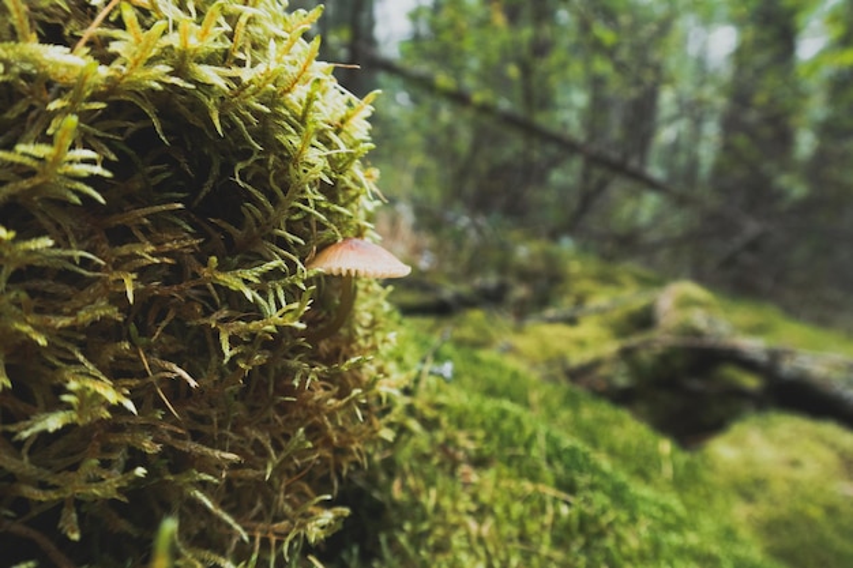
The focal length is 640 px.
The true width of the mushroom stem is 0.2 cm.
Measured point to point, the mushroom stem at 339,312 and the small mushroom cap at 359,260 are 1.3 cm apart.
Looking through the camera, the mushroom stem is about 9.8 cm away.
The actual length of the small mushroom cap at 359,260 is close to 1.4 cm.
